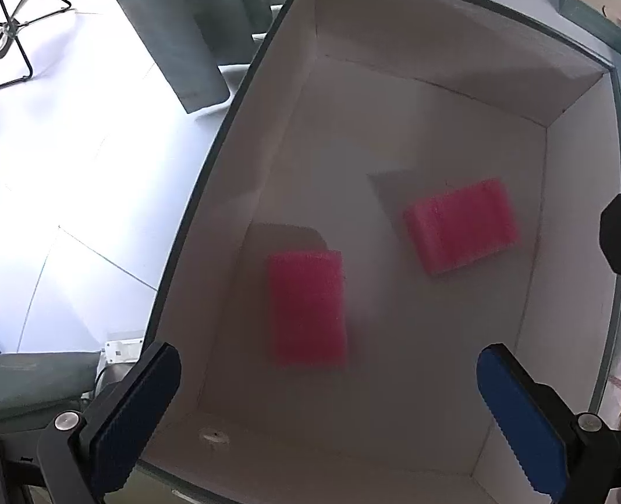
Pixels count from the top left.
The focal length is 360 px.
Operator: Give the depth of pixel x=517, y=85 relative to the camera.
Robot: around 19.9 cm
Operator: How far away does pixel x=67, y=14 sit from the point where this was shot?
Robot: around 100.0 cm
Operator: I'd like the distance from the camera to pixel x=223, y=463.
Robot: around 14.7 cm
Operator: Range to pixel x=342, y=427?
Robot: around 20.2 cm
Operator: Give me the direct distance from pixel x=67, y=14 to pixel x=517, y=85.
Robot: around 167.5 cm
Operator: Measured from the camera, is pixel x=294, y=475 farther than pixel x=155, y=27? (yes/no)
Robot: no
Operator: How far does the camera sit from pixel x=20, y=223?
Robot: around 84.2 cm
